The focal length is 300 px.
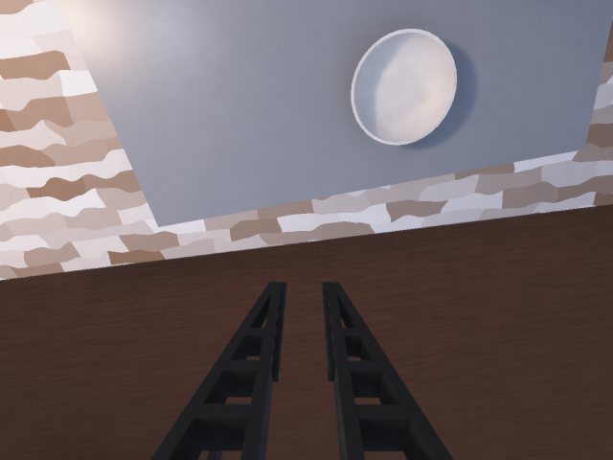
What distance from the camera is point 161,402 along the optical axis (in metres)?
1.731

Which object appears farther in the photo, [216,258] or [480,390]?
[480,390]

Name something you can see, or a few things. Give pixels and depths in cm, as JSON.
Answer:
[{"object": "bowl", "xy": [403, 86], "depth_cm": 32.9}]

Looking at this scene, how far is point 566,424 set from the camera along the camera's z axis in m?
1.889

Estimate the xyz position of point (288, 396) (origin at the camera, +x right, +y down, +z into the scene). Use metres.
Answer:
(-0.101, 0.952, 1.729)

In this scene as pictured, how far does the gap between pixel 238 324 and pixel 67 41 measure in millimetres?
1354

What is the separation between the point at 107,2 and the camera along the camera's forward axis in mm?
295

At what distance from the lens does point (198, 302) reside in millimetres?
1426

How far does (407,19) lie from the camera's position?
0.306 m

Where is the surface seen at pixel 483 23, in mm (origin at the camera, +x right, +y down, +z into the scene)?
(181, -211, 308)

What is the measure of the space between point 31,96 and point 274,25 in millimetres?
277

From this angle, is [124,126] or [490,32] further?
[124,126]

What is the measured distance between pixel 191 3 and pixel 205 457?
8.076ft

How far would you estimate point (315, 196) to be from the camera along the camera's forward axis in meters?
0.387

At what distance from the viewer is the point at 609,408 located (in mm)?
1830

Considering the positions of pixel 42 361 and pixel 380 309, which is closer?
pixel 380 309

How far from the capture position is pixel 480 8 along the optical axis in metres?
0.303

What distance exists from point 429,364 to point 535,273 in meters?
0.701
